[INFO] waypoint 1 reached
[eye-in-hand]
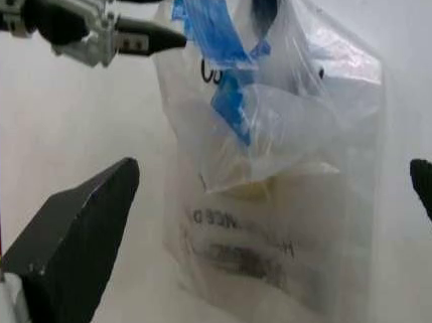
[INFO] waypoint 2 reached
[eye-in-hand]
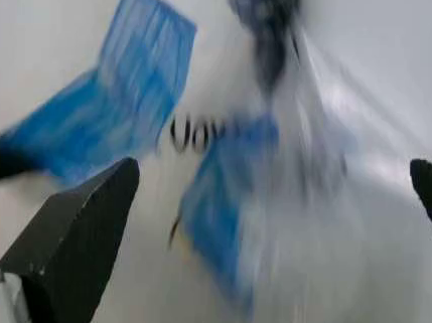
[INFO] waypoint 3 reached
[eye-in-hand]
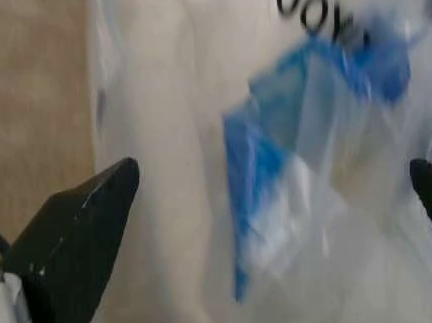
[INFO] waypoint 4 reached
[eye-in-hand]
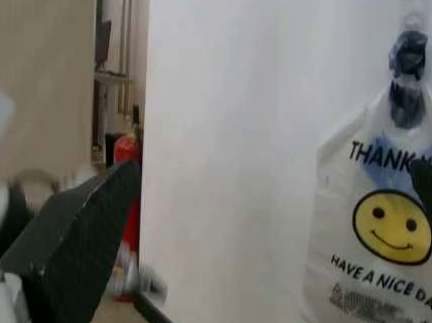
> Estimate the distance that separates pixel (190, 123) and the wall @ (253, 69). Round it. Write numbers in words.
Twenty-four centimetres.
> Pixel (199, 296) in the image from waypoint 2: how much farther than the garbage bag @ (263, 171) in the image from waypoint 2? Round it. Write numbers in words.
Five centimetres.
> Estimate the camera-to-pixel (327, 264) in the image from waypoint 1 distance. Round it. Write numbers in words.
Thirty-nine centimetres.
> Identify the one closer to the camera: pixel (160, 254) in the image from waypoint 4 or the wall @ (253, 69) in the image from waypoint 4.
The wall @ (253, 69) in the image from waypoint 4.
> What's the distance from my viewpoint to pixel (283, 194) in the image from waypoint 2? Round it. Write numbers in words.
Thirty centimetres.
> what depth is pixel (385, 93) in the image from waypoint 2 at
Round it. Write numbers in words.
Twenty-five centimetres.
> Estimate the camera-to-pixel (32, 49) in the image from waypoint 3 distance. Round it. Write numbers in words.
Eighty-seven centimetres.
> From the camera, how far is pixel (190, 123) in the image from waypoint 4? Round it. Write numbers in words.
Eighty-eight centimetres.
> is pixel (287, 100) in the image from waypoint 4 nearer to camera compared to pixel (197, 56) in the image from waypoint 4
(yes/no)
Yes.
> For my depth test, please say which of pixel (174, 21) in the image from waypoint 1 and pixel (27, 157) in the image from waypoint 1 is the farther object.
Pixel (27, 157) in the image from waypoint 1.
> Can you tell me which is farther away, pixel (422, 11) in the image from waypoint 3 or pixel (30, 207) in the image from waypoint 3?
Pixel (30, 207) in the image from waypoint 3.
